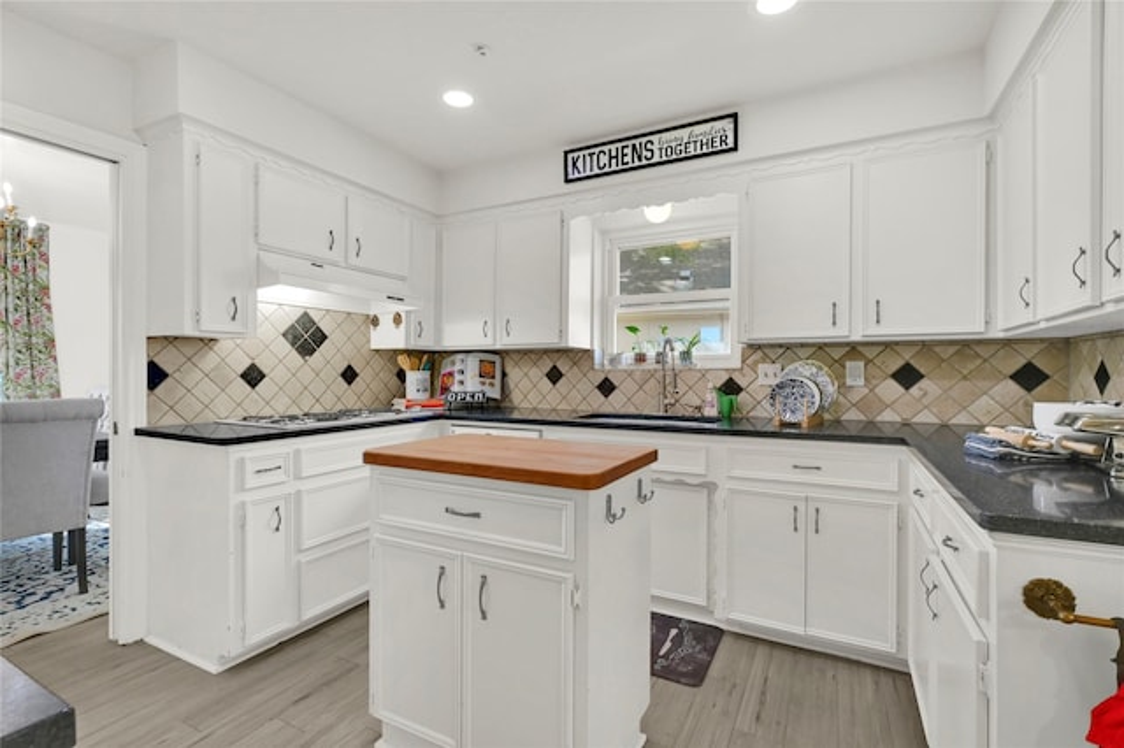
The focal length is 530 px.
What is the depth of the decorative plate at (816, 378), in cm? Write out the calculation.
Opposite edges: (789, 364), (835, 399)
True size ≈ 29.2 cm
Size in pixels = sqrt((835 - 789)^2 + (399 - 364)^2) = 58 px
Distance = focal length * true size / size in pixels = 530 * 29.2 / 58 = 266.8 cm
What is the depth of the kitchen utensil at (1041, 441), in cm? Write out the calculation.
Opposite edges: (982, 433), (1102, 450)
True size ≈ 35.1 cm
Size in pixels = sqrt((1102 - 982)^2 + (450 - 433)^2) = 121 px
Distance = focal length * true size / size in pixels = 530 * 35.1 / 121 = 153.7 cm
